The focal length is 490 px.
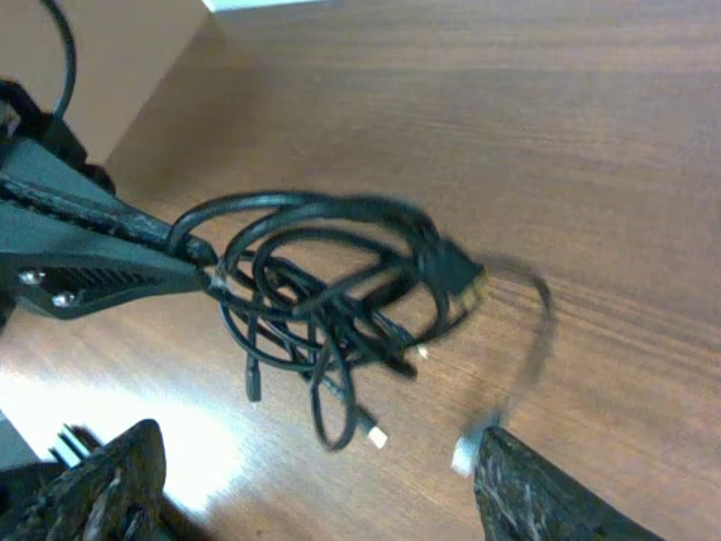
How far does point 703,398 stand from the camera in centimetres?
35.2

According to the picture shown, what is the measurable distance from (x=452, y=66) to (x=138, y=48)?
0.615 m

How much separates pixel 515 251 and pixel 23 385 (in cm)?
70.3

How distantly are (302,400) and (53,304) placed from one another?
32.2 centimetres

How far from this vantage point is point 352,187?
0.582m

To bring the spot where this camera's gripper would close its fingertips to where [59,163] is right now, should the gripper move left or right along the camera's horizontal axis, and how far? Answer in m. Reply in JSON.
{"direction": "left", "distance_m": 0.101}

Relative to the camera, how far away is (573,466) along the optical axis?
364 millimetres

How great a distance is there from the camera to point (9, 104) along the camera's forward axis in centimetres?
18.1

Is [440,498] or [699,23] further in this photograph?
[699,23]

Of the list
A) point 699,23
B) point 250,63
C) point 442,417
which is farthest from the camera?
point 250,63

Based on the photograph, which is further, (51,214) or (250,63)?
(250,63)

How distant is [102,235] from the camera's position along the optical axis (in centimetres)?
16.2

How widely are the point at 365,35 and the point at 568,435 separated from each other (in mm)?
591

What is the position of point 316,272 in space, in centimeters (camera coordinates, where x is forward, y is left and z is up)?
(54.5, 5.1, -0.3)

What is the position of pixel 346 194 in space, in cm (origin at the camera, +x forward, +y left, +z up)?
(58.4, 1.8, 9.0)

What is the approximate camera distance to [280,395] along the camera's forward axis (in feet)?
1.612

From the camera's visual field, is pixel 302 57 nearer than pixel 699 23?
No

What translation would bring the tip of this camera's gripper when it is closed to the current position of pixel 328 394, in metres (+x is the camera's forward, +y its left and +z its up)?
(0.377, 0.025, -0.085)

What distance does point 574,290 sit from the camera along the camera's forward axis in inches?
16.57

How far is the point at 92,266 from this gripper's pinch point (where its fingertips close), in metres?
0.116

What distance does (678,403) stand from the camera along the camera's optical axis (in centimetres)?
35.6

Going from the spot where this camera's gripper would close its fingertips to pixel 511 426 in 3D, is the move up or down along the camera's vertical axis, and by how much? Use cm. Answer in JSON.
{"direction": "down", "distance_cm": 8.8}

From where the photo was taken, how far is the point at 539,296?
43.1cm

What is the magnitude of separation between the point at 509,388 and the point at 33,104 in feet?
1.222

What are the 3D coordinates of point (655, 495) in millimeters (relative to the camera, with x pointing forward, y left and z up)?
(338, -196, -150)

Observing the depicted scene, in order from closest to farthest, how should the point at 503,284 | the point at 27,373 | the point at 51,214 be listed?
1. the point at 51,214
2. the point at 503,284
3. the point at 27,373

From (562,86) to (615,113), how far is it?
66 millimetres
